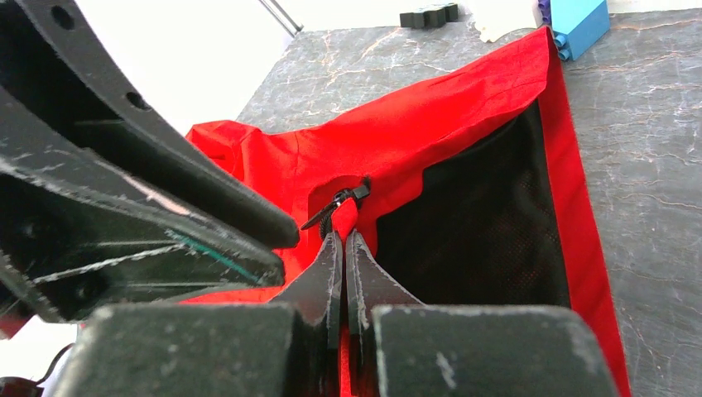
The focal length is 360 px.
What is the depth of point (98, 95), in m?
0.122
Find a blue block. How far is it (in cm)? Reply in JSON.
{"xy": [579, 25], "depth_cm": 29.0}
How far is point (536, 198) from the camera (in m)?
0.272
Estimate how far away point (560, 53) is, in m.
0.311
